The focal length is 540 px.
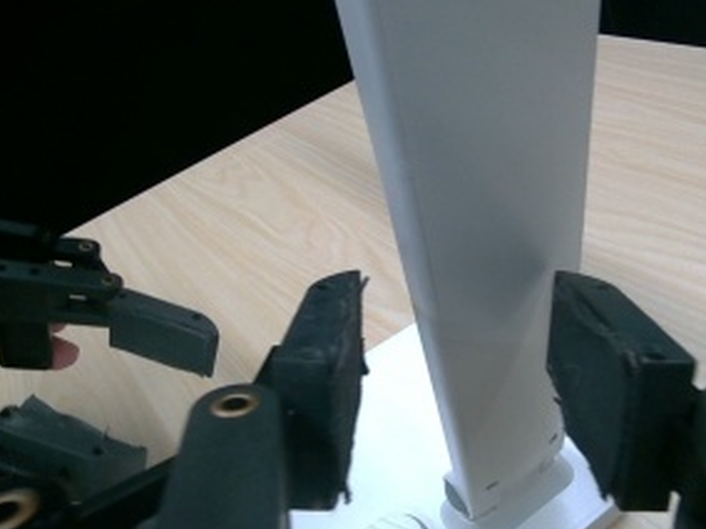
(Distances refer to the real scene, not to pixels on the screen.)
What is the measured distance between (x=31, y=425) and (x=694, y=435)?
0.517 feet

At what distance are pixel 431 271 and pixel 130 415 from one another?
0.247m

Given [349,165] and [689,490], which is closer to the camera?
[689,490]

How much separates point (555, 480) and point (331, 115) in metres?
0.404

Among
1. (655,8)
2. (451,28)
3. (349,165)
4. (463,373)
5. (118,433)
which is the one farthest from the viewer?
(655,8)

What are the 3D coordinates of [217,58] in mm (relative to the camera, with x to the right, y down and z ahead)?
(-213, -329, 895)

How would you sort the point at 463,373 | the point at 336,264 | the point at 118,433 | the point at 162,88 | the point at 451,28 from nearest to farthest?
the point at 451,28 < the point at 463,373 < the point at 118,433 < the point at 336,264 < the point at 162,88

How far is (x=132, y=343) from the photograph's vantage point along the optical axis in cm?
20.9

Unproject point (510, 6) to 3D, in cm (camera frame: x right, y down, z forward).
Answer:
(2.6, -4.3, 8.7)

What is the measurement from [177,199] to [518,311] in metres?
0.400

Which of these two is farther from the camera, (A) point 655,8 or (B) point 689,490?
(A) point 655,8

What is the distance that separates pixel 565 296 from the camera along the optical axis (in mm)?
85

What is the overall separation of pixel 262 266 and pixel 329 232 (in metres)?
0.049

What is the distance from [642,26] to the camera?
1.556 m

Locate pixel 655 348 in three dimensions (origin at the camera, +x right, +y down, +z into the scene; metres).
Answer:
(0.039, 0.011, 0.066)

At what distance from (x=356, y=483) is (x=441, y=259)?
14.7 cm

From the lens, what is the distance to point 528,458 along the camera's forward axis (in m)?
0.155

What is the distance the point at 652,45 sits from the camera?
0.451 m

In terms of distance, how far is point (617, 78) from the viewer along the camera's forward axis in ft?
1.379

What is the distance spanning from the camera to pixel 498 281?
0.312 feet

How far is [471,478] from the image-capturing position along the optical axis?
141mm

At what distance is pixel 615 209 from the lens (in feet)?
0.989

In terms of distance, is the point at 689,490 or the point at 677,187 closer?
the point at 689,490
